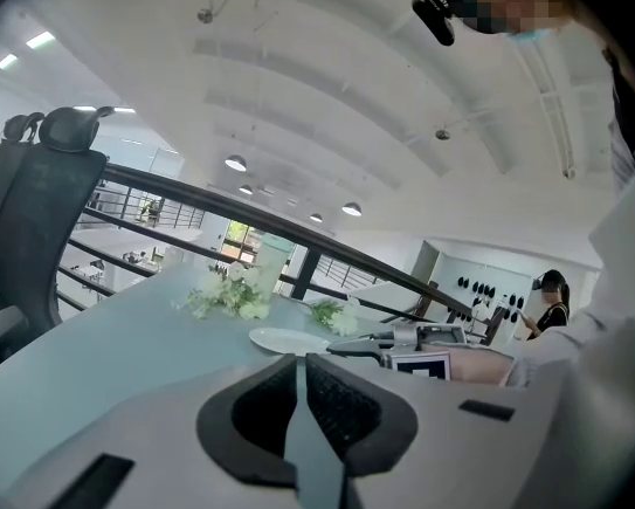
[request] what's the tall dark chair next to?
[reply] the table and the railing
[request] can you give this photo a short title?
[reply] table by a railing in a bright open office
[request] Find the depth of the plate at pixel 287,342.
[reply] 31 cm
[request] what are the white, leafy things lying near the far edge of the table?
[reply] they look like bunches of white flowers with green leaves.
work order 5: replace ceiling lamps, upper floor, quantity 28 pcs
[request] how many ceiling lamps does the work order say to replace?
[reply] 28 pcs
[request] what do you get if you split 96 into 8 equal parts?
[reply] each part comes to 12.
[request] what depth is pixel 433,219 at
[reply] 352 cm
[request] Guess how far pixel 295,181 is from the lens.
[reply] 572 cm
